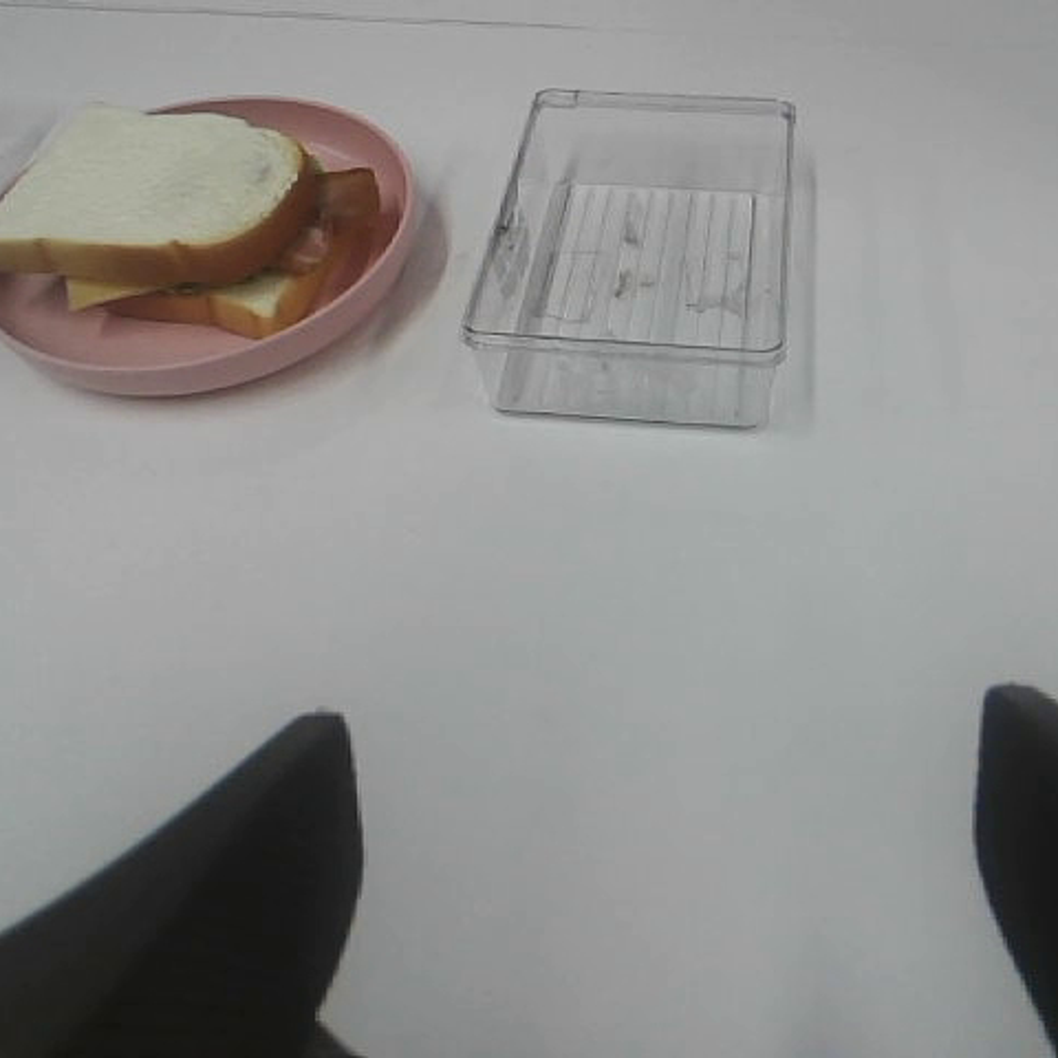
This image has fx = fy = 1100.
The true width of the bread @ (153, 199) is 13.3 centimetres.
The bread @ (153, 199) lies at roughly 49.6 centimetres from the camera.
